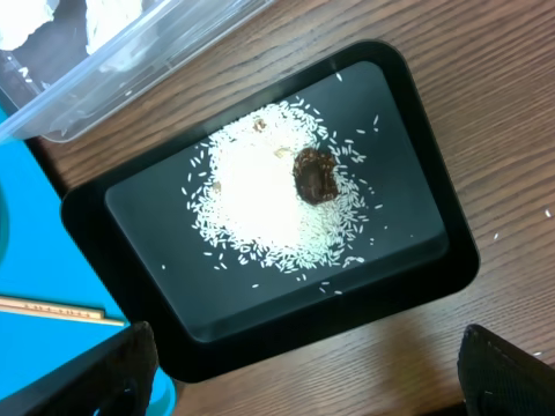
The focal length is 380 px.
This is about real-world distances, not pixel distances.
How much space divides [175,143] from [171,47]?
0.07 m

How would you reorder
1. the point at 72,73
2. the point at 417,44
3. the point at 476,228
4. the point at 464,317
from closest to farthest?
the point at 72,73, the point at 417,44, the point at 476,228, the point at 464,317

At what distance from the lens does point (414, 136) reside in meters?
0.27

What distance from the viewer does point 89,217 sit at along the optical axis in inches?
12.35

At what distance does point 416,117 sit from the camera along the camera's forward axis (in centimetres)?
26.3

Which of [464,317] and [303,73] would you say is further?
[464,317]

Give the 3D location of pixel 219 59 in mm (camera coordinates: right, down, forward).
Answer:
(-43, -110, 280)

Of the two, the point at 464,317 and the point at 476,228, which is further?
the point at 464,317

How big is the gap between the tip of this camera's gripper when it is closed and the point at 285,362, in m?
0.28

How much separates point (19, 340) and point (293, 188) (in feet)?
1.05

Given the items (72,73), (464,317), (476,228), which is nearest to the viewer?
(72,73)

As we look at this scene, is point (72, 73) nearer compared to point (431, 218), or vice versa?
point (72, 73)

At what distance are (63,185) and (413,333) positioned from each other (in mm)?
331

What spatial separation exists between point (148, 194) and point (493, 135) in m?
0.28

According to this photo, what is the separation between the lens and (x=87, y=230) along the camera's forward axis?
0.31 meters

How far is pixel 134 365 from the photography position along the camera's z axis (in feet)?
0.28

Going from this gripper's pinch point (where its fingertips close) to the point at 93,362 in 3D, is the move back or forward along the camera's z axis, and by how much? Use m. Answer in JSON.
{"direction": "back", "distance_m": 0.021}

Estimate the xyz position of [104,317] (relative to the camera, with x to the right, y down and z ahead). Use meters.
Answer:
(-0.161, 0.103, 0.363)

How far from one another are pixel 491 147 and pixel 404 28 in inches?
4.28

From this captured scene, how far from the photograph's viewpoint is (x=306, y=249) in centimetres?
31.3

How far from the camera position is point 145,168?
0.31m

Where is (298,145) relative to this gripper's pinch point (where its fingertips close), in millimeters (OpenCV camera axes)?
(10, -83, 192)

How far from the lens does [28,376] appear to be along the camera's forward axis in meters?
0.40

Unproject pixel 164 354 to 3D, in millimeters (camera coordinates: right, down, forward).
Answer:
(-97, 127, 332)

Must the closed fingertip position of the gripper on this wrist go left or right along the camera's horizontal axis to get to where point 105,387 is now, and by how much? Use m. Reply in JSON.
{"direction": "left", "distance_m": 0.040}

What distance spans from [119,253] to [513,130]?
0.33 metres

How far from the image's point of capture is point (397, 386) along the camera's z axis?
34.7 centimetres
